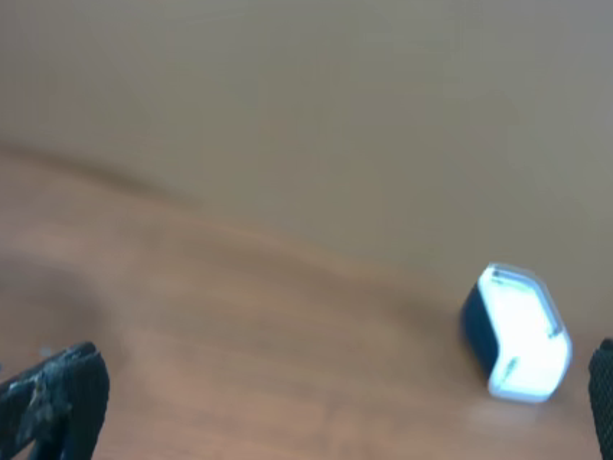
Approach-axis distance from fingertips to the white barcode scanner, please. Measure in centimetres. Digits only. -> 31.0
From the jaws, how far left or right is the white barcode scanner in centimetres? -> right 17.3
